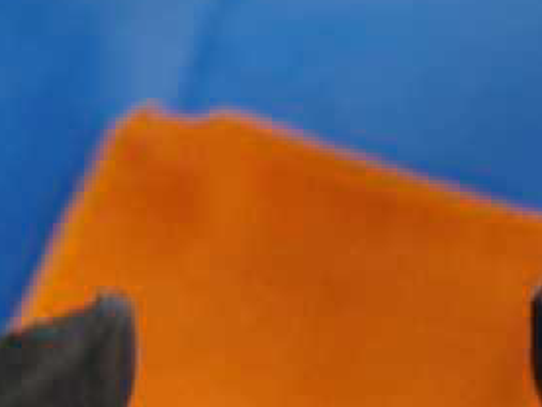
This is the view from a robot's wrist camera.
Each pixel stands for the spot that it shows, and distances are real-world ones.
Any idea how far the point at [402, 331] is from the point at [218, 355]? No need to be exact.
The distance separating the point at [402, 331] and the point at [218, 355] is roughly 2 in.
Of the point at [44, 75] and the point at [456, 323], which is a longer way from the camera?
Ranking the point at [44, 75] and the point at [456, 323] by depth, the farther comes out as the point at [44, 75].
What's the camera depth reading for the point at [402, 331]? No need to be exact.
The point at [402, 331] has a depth from the camera of 14 in.
